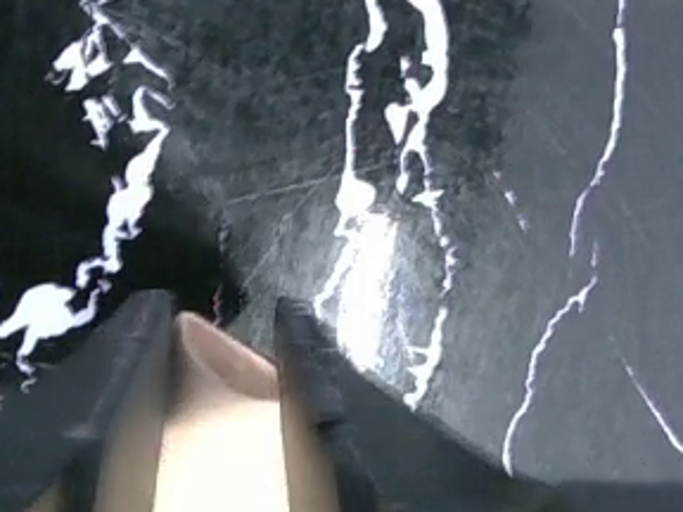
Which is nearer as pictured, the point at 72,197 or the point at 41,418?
the point at 41,418

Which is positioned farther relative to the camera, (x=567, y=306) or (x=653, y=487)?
(x=567, y=306)

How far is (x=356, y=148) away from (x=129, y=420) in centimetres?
7.8

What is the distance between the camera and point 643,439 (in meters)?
0.21

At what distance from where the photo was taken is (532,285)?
18.7cm

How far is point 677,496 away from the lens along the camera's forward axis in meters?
0.04

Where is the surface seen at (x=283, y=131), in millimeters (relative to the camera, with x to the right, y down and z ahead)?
(-10, -21, 153)

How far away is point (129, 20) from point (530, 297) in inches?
3.78

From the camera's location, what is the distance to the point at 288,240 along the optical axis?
159 mm

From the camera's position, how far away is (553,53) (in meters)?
0.17

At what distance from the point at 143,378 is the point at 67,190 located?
1.68 inches

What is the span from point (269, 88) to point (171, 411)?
0.06 metres

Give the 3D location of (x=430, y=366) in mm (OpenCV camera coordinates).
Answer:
(16, 21, 180)

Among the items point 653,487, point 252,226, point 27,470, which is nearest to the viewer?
point 653,487

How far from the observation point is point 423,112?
165mm

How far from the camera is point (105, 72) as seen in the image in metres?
0.14

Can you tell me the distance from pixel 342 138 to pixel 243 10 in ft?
0.09

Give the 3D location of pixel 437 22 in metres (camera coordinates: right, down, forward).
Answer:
(0.016, -0.041, 0.161)

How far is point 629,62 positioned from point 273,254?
80mm

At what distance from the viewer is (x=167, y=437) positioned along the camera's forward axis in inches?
5.96

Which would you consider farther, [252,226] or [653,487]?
[252,226]

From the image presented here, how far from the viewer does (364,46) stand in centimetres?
15.6

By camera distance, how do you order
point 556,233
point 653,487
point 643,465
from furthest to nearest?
1. point 643,465
2. point 556,233
3. point 653,487
